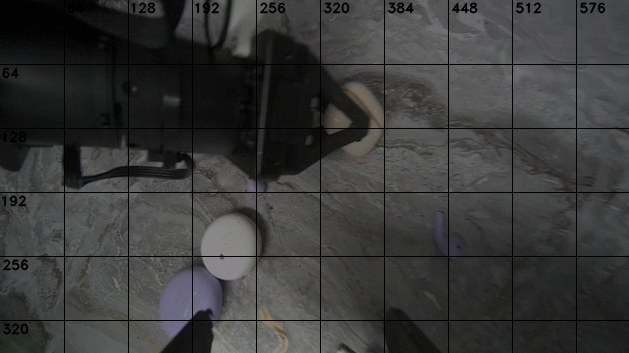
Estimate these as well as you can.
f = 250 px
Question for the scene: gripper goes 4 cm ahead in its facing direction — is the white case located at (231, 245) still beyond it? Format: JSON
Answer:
{"result": true}
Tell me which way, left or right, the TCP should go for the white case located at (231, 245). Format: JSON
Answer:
{"result": "left"}
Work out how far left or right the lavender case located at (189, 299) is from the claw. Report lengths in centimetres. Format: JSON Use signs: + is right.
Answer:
{"right_cm": -8.1}
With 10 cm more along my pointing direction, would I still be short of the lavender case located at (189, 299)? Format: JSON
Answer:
{"result": false}
